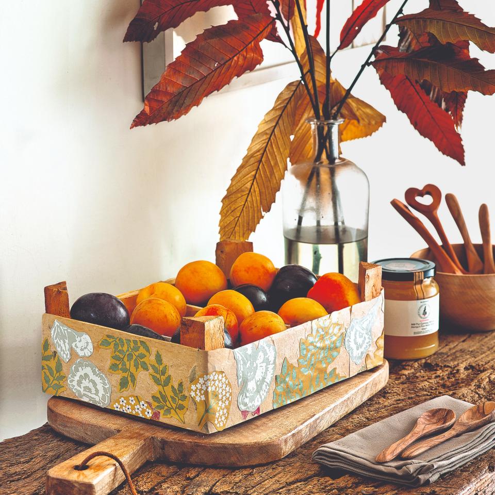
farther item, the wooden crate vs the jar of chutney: The jar of chutney.
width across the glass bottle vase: 10 centimetres.
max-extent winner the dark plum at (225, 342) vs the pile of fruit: The pile of fruit.
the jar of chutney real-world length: 12 centimetres.
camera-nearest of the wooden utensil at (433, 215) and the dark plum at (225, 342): The dark plum.
